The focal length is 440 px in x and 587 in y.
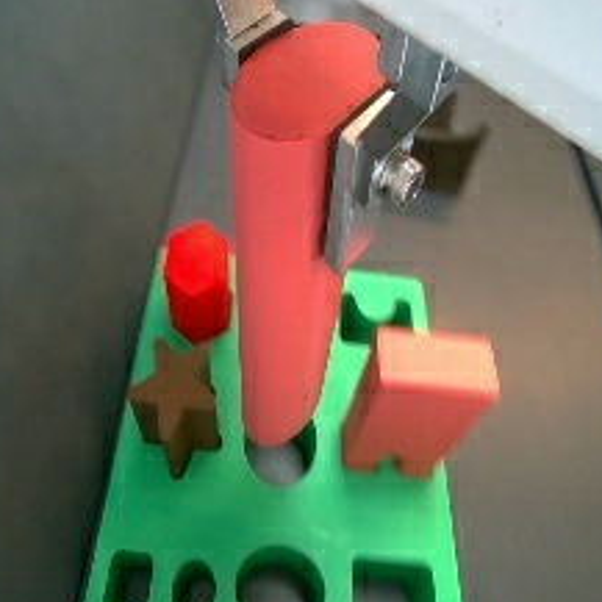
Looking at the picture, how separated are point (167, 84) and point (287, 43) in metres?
0.404

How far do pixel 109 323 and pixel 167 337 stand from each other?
0.209 feet

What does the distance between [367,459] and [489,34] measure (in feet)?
0.825

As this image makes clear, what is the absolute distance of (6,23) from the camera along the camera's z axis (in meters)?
0.332

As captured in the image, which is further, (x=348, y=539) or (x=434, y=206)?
(x=434, y=206)

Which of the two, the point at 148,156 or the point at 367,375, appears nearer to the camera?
the point at 367,375

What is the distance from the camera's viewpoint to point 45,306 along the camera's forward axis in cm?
31.4

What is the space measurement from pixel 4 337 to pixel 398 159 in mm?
290

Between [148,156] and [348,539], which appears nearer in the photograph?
[348,539]

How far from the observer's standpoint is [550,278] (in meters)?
0.476

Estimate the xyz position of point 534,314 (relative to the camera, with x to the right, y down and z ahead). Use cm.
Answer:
(23.4, 1.0, 45.2)

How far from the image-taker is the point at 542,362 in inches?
16.87

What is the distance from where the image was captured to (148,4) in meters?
0.489

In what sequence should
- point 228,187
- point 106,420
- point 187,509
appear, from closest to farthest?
point 187,509
point 106,420
point 228,187

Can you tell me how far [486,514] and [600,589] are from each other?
0.279ft

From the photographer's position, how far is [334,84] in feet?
0.418

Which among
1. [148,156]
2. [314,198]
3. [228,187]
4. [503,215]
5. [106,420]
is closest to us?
[314,198]

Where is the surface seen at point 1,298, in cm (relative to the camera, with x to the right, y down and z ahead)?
(-20.9, -0.1, 28.8)

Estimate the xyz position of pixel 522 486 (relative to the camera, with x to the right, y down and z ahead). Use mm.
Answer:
(183, 115, 372)

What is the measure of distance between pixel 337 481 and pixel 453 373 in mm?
110

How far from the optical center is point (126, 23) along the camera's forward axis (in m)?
0.450

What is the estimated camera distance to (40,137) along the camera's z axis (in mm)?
338

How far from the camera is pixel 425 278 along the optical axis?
45.6 cm
